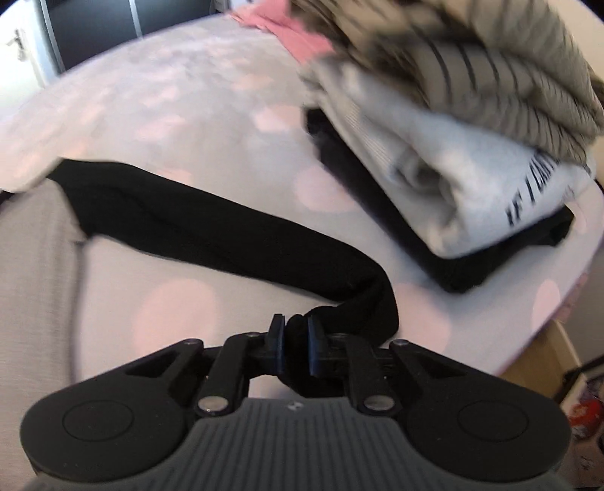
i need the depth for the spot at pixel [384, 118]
about 5.4in
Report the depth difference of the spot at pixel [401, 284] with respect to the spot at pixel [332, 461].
about 7.1in
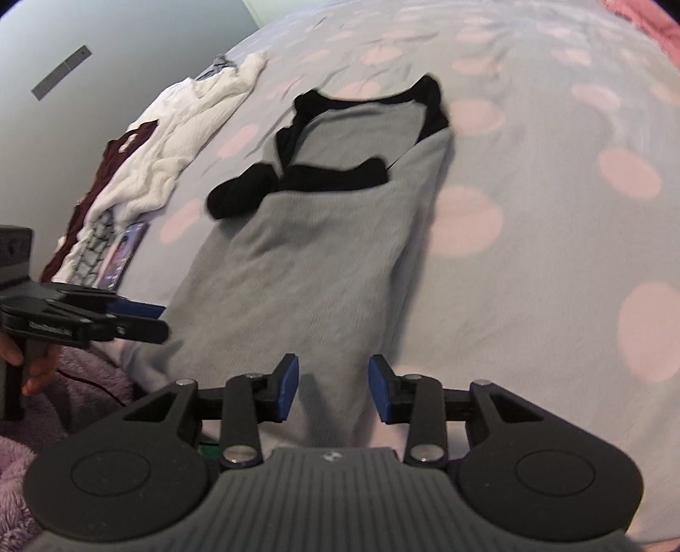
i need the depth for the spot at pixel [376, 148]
about 11.9in
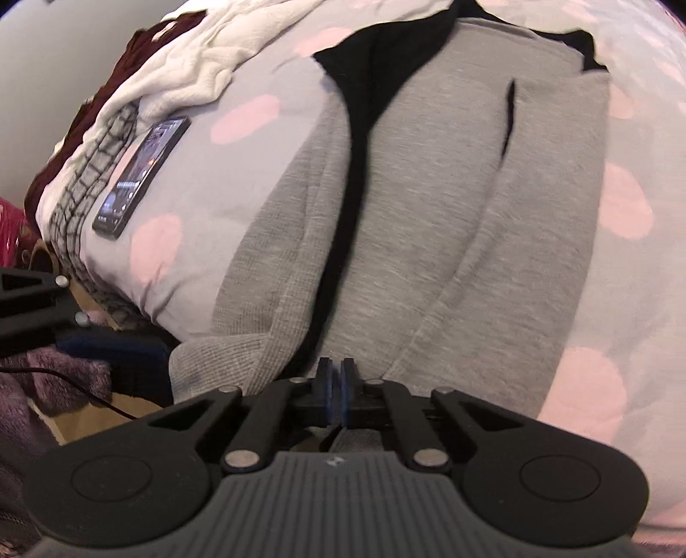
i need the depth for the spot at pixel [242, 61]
about 13.0in
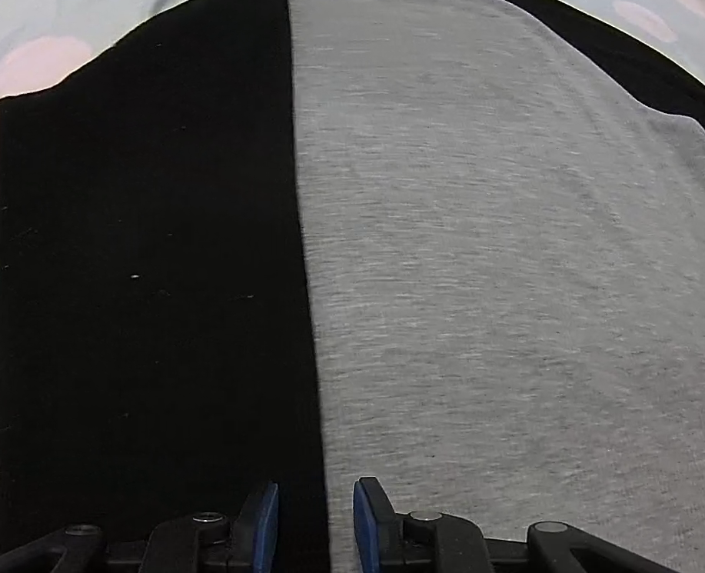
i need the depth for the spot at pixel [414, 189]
about 10.2in
